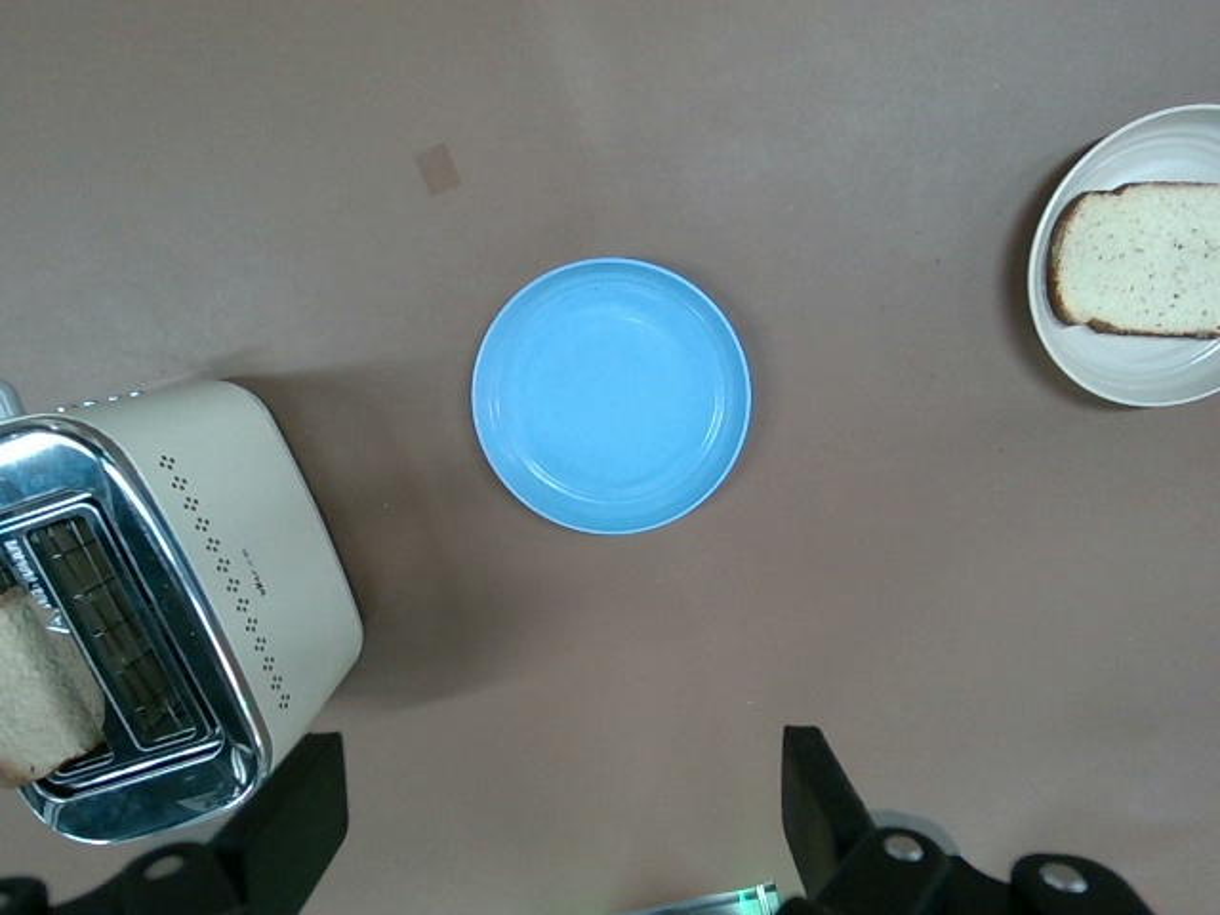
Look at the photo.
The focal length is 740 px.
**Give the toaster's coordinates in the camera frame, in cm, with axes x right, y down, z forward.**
(-24.2, 3.6, 39.2)

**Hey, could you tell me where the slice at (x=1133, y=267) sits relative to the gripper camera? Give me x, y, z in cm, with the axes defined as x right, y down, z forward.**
(35.9, -13.7, 50.8)

